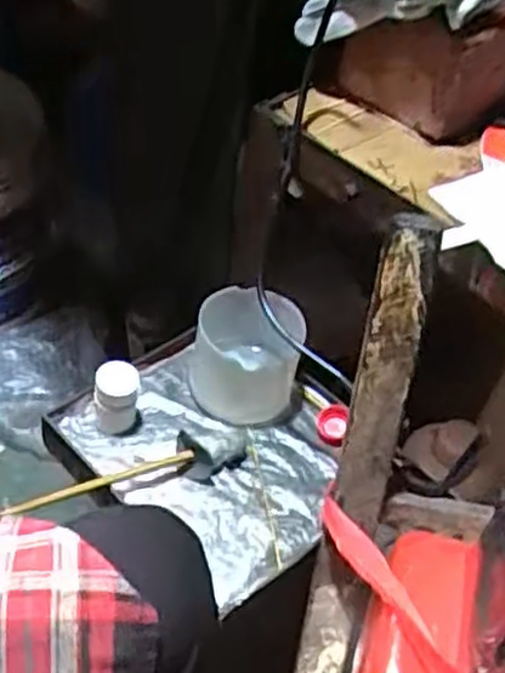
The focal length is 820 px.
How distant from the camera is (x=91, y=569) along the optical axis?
37.3 centimetres

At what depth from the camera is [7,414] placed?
964mm

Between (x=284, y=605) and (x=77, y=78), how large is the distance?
0.904m

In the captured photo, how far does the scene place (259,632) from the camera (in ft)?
2.514

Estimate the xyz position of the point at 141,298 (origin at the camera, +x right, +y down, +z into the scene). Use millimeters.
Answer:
(-137, -45, 1006)

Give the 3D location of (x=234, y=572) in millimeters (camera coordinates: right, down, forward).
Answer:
(-13, 175, 599)

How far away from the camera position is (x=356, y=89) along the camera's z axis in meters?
0.660

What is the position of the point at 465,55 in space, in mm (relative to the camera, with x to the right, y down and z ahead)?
(146, -193, 588)

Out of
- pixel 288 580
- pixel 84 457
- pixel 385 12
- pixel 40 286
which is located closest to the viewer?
pixel 385 12

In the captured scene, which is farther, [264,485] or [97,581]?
[264,485]

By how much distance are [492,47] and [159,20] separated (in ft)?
2.214

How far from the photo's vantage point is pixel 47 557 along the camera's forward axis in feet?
1.246

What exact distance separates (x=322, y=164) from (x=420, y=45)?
10.6 cm

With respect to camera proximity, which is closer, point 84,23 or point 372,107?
point 372,107

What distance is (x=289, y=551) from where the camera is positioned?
0.633 metres

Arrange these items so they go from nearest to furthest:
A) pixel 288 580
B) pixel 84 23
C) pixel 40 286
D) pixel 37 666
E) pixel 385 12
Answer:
pixel 37 666 → pixel 385 12 → pixel 288 580 → pixel 40 286 → pixel 84 23

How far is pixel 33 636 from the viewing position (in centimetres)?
35.9

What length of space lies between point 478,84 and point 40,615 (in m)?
0.478

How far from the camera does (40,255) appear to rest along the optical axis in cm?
101.2

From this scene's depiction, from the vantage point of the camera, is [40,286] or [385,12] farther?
[40,286]

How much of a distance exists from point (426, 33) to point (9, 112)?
0.666m

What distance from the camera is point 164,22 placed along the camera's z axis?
45.92 inches

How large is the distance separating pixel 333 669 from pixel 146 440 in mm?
248
